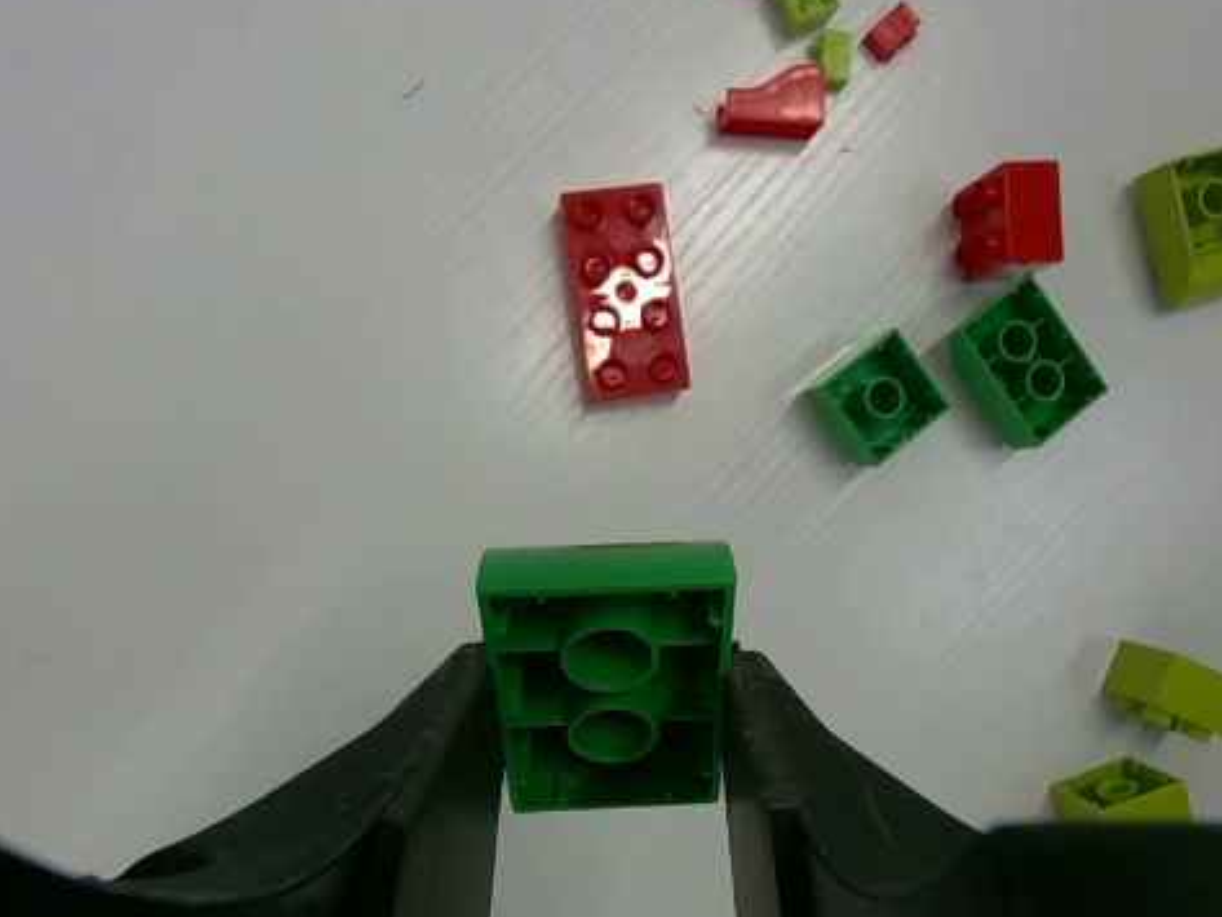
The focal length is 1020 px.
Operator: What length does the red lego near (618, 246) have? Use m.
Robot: 0.063 m.
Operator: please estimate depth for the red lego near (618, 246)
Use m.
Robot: 0.307 m.
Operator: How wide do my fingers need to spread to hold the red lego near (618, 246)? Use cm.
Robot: 3.0 cm.
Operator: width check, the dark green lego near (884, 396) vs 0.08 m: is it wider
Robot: No.
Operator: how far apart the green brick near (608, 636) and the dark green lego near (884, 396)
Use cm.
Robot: 21.2 cm.
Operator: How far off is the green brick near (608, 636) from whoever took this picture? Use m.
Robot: 0.139 m.
